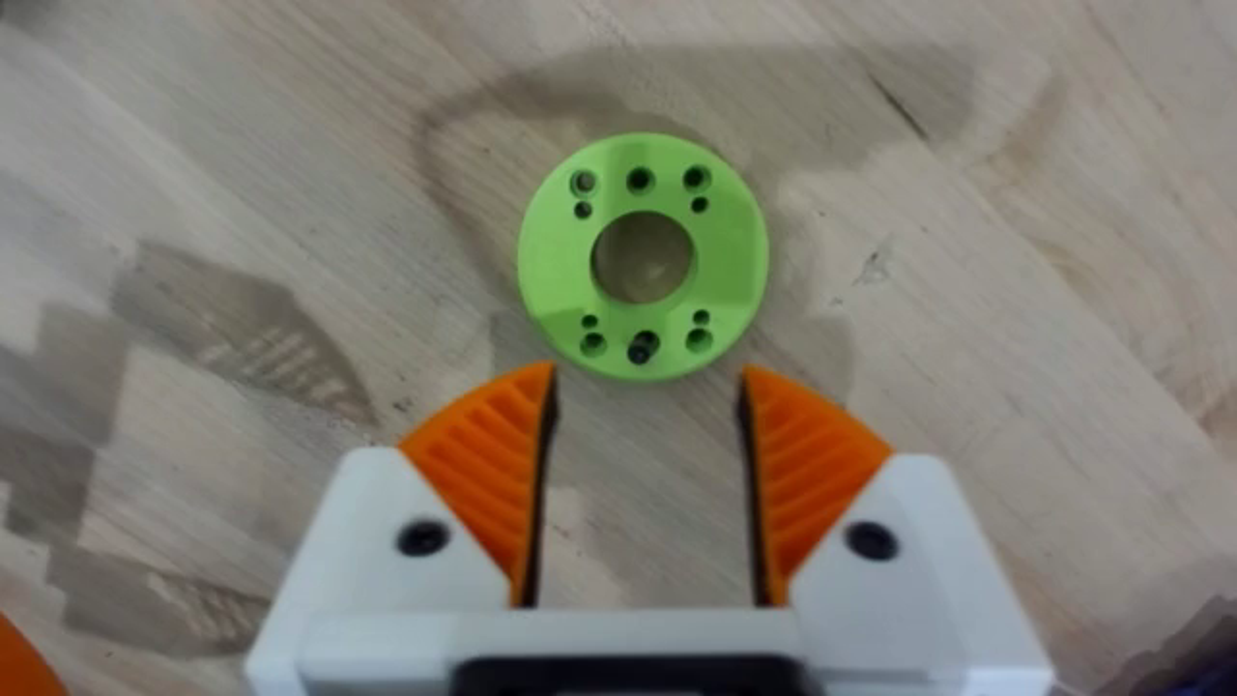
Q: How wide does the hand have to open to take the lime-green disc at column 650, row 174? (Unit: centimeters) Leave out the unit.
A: 8.6
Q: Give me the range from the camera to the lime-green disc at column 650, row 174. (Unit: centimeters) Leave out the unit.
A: 24.1
